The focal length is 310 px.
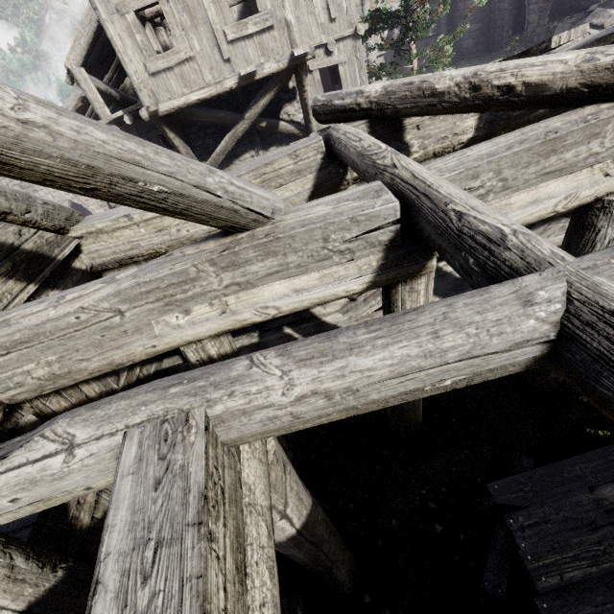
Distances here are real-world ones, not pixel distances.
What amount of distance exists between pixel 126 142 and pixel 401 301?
106 inches

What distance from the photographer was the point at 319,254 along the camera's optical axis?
2645 mm

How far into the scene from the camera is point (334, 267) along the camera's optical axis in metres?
2.72

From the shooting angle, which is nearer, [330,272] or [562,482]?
[330,272]

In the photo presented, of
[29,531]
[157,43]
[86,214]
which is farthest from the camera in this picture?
[86,214]

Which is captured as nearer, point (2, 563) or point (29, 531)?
point (2, 563)

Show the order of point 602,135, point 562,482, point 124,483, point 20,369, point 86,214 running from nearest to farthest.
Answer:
point 124,483 < point 602,135 < point 20,369 < point 562,482 < point 86,214

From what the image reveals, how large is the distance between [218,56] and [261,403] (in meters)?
10.6

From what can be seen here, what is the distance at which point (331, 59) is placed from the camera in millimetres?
10656

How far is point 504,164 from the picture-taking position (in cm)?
260

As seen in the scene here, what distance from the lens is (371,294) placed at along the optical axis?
6031 millimetres

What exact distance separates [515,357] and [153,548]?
1542mm

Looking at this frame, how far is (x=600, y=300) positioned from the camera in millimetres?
1200

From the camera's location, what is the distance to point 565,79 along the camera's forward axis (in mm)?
2846

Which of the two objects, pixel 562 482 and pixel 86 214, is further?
pixel 86 214

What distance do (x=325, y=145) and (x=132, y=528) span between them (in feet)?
16.3

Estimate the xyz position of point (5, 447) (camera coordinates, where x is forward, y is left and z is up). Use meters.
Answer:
(1.61, 1.59, -0.74)

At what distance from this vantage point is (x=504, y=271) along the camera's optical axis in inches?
61.6

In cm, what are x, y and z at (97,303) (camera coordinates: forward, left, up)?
(258, 176, 3)

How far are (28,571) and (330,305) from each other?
5.33 metres

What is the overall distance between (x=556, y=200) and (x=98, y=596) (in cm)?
398

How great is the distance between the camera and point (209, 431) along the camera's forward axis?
4.31ft

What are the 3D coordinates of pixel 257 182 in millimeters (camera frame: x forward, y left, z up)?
(4668, 751, 1889)
